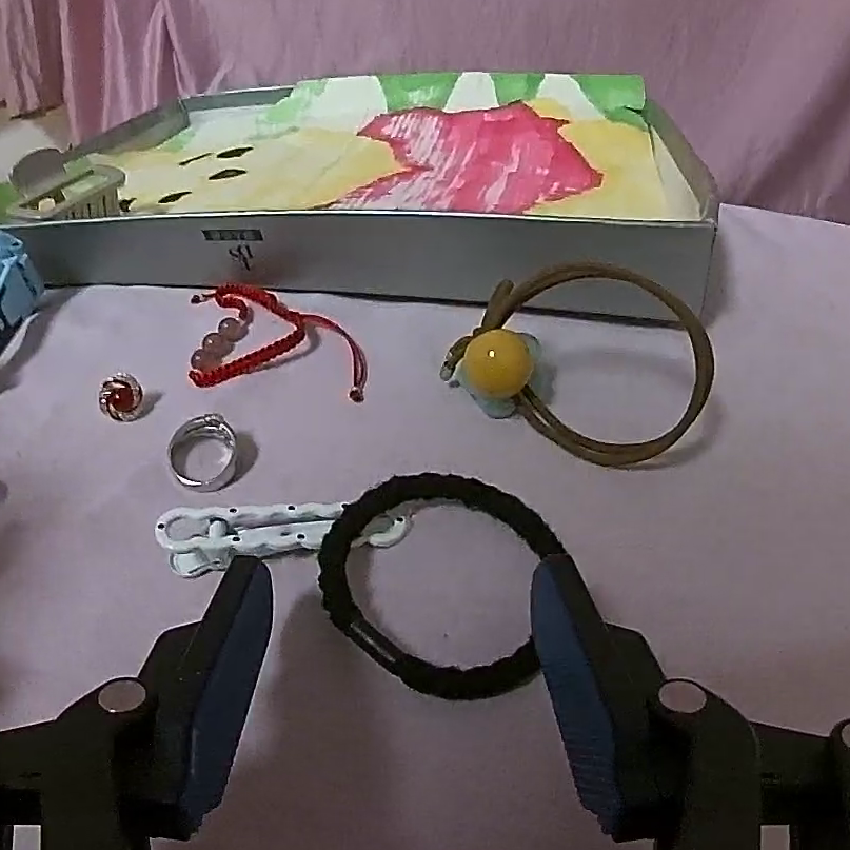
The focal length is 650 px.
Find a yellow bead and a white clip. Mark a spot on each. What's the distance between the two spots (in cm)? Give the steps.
Yellow bead: at (497, 364), depth ≈ 16.6 cm
White clip: at (199, 540), depth ≈ 14.6 cm
Difference in the image plane ≈ 8.4 cm
Depth difference = 16.6 - 14.6 = 2.0 cm
Straight-line distance = √(difference in the image plane² + depth difference²) = √(8.4² + 2.0²) = 8.6 cm
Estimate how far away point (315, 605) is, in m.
0.136
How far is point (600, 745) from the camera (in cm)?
7.0
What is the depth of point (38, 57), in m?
1.159
